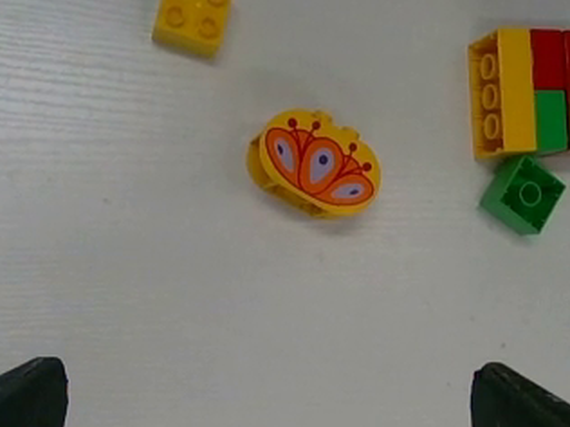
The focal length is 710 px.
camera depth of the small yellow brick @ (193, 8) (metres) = 0.341
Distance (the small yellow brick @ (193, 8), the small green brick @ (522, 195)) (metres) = 0.198
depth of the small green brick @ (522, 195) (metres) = 0.389
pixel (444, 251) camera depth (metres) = 0.387
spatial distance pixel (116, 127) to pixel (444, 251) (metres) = 0.184
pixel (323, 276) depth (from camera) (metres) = 0.367
